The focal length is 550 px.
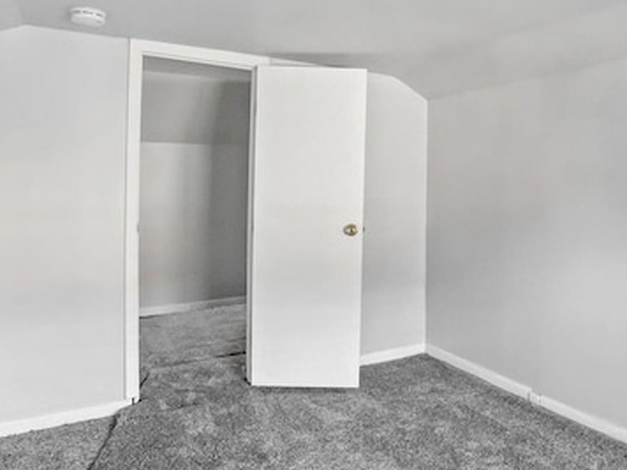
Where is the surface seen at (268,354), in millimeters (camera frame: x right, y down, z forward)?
(-241, 703, 3428)

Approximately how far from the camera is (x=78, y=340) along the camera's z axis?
124 inches

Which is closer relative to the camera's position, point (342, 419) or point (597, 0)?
point (597, 0)

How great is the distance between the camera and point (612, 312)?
252 centimetres

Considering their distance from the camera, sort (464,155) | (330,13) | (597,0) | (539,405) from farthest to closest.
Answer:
(464,155), (539,405), (330,13), (597,0)

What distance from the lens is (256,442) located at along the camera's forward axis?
2740 mm

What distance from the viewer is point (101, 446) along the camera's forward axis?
9.27 feet

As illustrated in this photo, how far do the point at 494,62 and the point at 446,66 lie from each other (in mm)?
357

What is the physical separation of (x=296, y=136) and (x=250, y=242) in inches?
27.0

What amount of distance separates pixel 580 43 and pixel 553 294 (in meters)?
1.32

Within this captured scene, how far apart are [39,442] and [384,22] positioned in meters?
2.54

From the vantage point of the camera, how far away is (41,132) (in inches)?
118

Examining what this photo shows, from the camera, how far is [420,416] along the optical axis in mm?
2900

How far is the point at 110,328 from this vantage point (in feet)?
10.5

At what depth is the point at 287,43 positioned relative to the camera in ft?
9.93

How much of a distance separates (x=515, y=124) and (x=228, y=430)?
224cm

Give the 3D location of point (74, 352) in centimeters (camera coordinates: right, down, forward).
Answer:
(-119, 60, 315)

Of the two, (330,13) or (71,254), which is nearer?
(330,13)

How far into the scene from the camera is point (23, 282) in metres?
3.02

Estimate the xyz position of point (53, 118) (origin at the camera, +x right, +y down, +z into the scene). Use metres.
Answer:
(-1.28, -0.60, 3.01)

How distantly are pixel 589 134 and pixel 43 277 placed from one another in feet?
9.32

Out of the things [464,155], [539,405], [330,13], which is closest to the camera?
[330,13]

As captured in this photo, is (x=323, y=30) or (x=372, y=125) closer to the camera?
(x=323, y=30)
